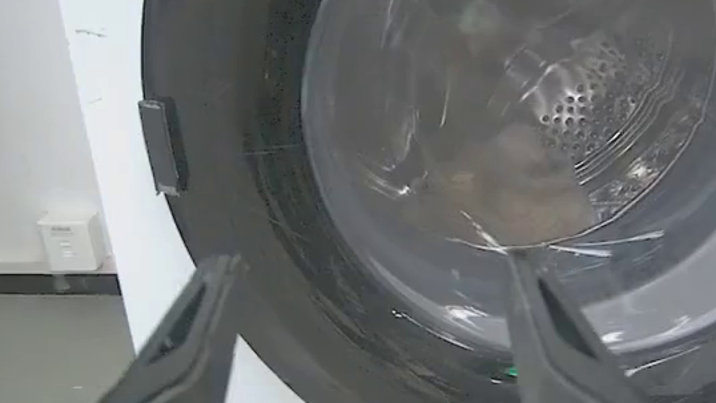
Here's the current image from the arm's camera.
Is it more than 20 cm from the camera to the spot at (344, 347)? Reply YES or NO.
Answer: YES
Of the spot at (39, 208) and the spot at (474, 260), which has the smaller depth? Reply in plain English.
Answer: Between the spot at (39, 208) and the spot at (474, 260), the one more in the foreground is the spot at (474, 260).
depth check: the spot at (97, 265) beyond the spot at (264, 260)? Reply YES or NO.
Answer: YES
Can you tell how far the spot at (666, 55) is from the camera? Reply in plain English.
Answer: The camera's distance to the spot at (666, 55) comes out to 42.7 cm.
